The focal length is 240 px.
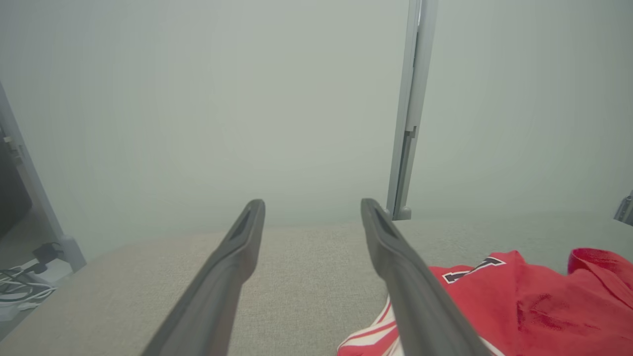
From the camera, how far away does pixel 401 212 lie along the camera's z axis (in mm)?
818

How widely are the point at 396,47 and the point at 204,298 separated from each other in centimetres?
71.1

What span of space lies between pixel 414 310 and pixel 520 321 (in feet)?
0.775

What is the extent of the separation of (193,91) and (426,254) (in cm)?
61.9

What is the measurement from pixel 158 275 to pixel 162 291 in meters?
0.045

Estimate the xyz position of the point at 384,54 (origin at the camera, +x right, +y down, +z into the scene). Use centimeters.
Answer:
(17.3, -34.4, 61.4)

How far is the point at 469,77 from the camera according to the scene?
2.170ft

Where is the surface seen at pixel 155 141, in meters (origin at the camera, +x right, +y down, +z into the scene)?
(-0.416, -0.122, 0.619)

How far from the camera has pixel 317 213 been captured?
765 millimetres

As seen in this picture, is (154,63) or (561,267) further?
(154,63)

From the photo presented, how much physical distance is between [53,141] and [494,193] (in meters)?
1.309

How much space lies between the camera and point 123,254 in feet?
1.354

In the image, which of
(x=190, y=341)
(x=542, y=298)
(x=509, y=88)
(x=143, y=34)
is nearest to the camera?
(x=190, y=341)

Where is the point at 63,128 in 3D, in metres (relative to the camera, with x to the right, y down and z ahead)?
(-0.628, -0.150, 0.572)

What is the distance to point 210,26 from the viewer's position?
0.542 m

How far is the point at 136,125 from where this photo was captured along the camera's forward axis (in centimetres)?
59.8

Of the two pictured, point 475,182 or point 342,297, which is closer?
point 342,297

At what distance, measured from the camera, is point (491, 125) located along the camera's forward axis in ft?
2.376

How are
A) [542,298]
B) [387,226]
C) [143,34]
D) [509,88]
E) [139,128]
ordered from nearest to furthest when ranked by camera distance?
[387,226] < [542,298] < [143,34] < [139,128] < [509,88]

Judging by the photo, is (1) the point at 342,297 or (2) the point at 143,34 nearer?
(1) the point at 342,297

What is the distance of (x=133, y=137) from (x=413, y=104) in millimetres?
754

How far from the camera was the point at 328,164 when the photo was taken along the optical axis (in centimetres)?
70.8

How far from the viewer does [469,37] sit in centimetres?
62.1
